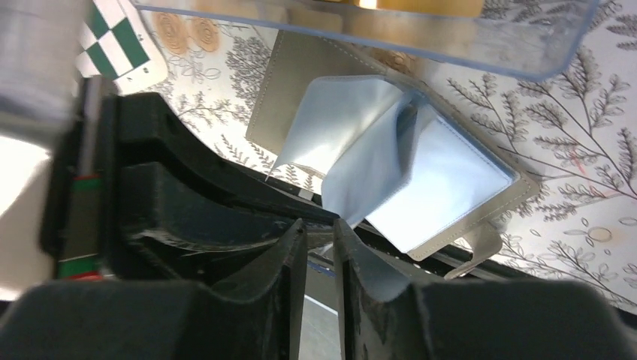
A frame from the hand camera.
**Question:** From the camera's point of view, how much farther is the point at (318, 123) than the point at (279, 230)? A rough figure will do.
**Answer:** Measured from the camera, the point at (318, 123) sits behind the point at (279, 230) by 8 centimeters.

**Question:** Distance to the point at (259, 178) exceeds distance to the point at (448, 293) by how much? A rough figure will do.
**Answer:** Taking the point at (448, 293) as the reference, the point at (259, 178) is farther away by 27 centimeters.

**Question:** Say the depth of the point at (457, 340). A rough figure will do.
**Answer:** From the viewpoint of this photo, the point at (457, 340) is 3 centimeters away.

**Question:** What distance separates the point at (563, 93) from the camera? A rough figure will do.
**Answer:** The camera is separated from the point at (563, 93) by 14 centimeters.

